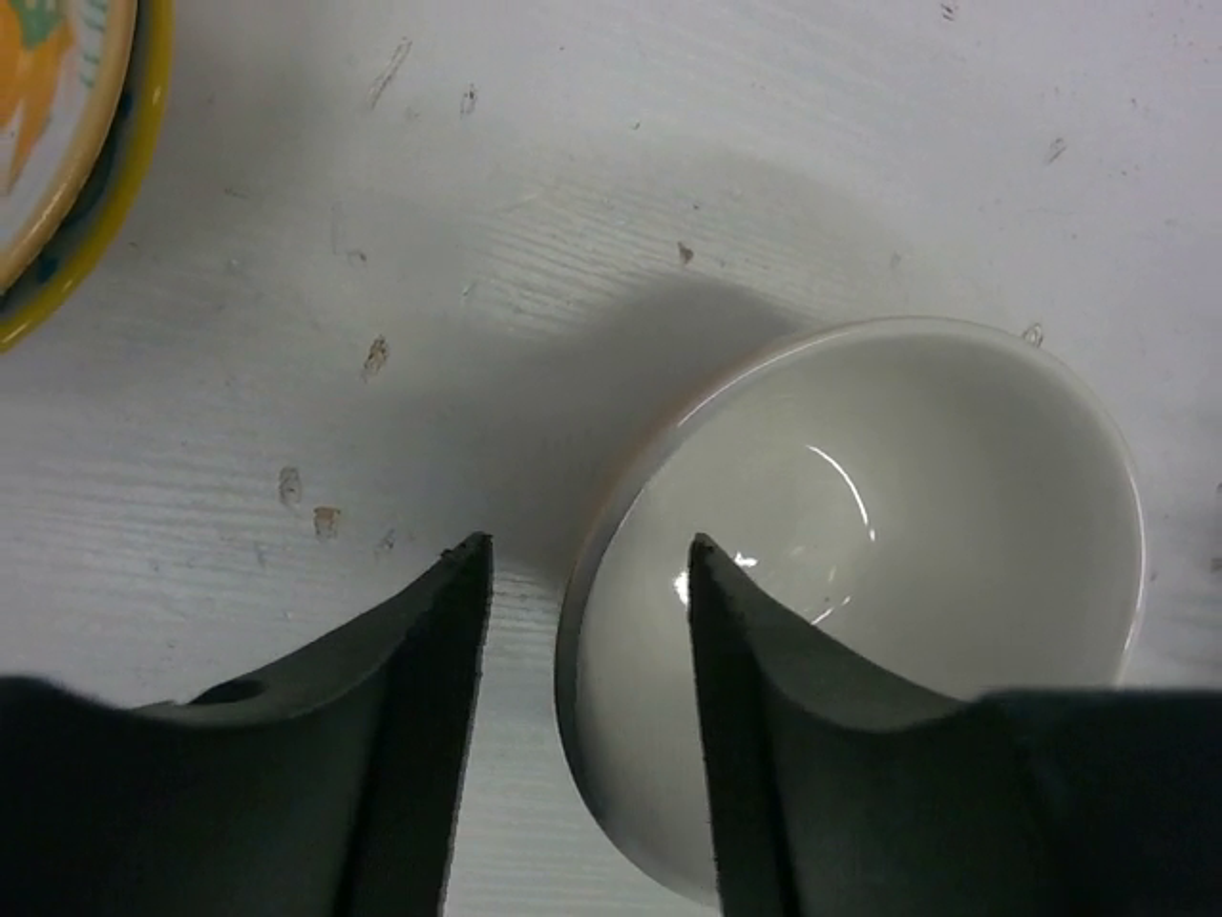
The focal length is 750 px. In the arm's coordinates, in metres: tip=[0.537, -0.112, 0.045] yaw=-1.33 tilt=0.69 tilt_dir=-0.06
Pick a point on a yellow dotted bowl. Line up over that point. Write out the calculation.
Yellow dotted bowl: at (90, 224)
Spot straight below the gripper: (558, 546)
Offset right in the picture ~ -0.068 m
Offset up in the picture ~ 0.063 m
Picture right, in the arm's axes = (cos(yaw), sin(yaw)) = (cos(-1.33), sin(-1.33)) = (0.238, -0.971)
Picture up, in the arm's axes = (-sin(yaw), cos(yaw)) = (0.971, 0.238)
Move = offset right * picture right + offset up * picture up = -0.068 * (0.238, -0.971) + 0.063 * (0.971, 0.238) = (0.045, 0.081) m
Goal = tip + move = (0.537, -0.112) + (0.045, 0.081) = (0.582, -0.031) m
Length of the move = sqrt(0.045**2 + 0.081**2) = 0.093 m
Lined up before moving (within 0.02 m)? 0.093 >= 0.02, so no
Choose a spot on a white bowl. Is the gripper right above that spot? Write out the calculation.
White bowl: at (913, 478)
Spot straight below the gripper: (558, 546)
Offset right in the picture ~ 0.079 m
Offset up in the picture ~ 0.018 m
Picture right, in the arm's axes = (cos(yaw), sin(yaw)) = (cos(-1.33), sin(-1.33)) = (0.238, -0.971)
Picture up, in the arm's axes = (-sin(yaw), cos(yaw)) = (0.971, 0.238)
Move = offset right * picture right + offset up * picture up = 0.079 * (0.238, -0.971) + 0.018 * (0.971, 0.238) = (0.036, -0.072) m
Goal = tip + move = (0.537, -0.112) + (0.036, -0.072) = (0.573, -0.184) m
Length of the move = sqrt(0.036**2 + (-0.072)**2) = 0.080 m
Lined up (within 0.02 m)? 0.080 >= 0.02, so no
